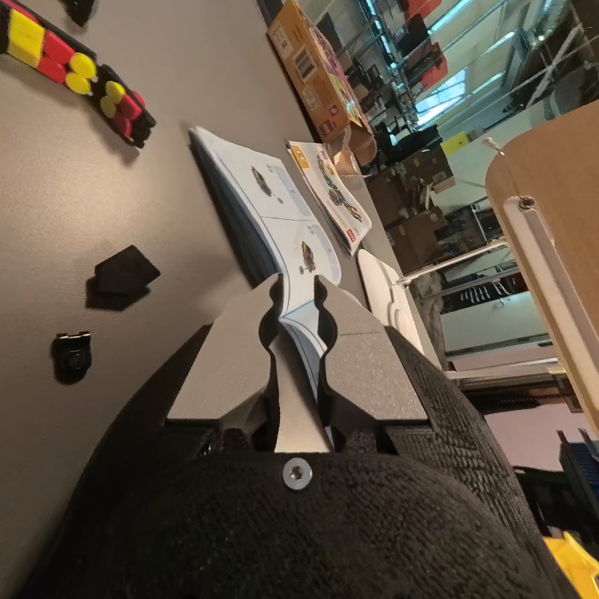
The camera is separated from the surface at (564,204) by 24.4cm.
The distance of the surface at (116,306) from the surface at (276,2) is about 56.9cm.
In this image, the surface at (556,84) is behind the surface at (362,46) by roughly 79.5cm.
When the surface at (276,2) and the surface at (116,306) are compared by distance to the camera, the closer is the surface at (116,306).
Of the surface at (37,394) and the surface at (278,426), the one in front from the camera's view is the surface at (37,394).
